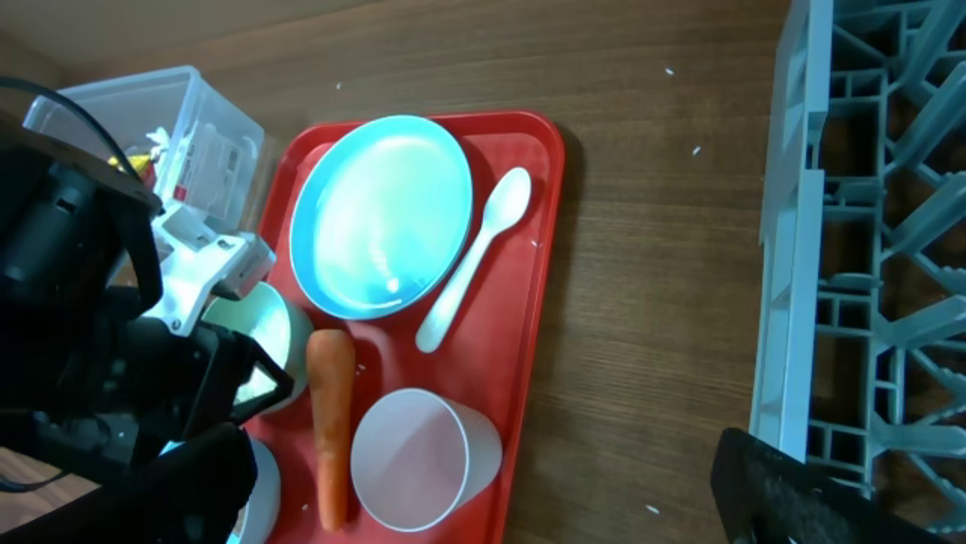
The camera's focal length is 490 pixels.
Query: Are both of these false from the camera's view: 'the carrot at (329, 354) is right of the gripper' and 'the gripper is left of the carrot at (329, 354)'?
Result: yes
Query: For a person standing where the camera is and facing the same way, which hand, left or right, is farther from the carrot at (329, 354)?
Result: right
